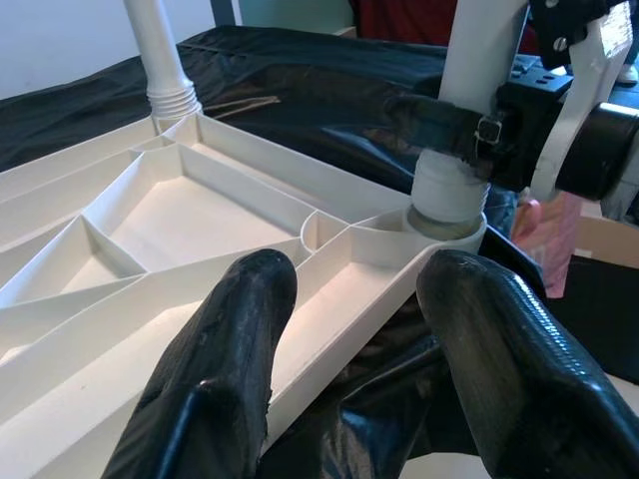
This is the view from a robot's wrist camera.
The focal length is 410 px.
depth of pixel 52,95 538 mm
depth of pixel 243,21 968 mm
depth of pixel 332,92 498 mm
depth of pixel 124,305 228 mm
